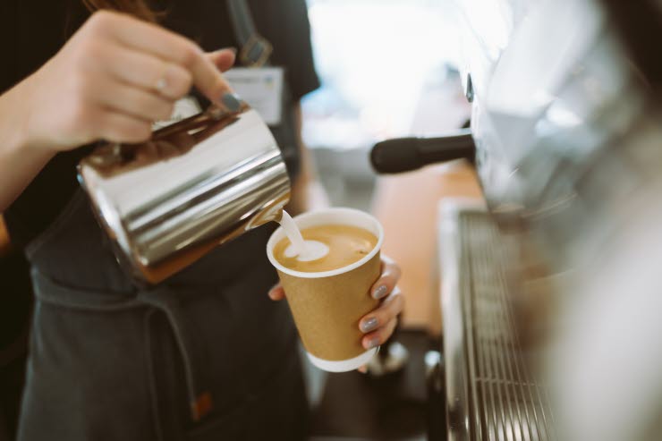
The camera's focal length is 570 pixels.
1. I need the length of the kraft paper coffee cup seen at column 333, row 294. Give it in cm.
close to 10.6 cm
2. Compare the kraft paper coffee cup seen at column 333, row 294 with the stainless steel milk pitcher seen at column 186, row 189: which one is closer to the camera?
The stainless steel milk pitcher is nearer the lens.
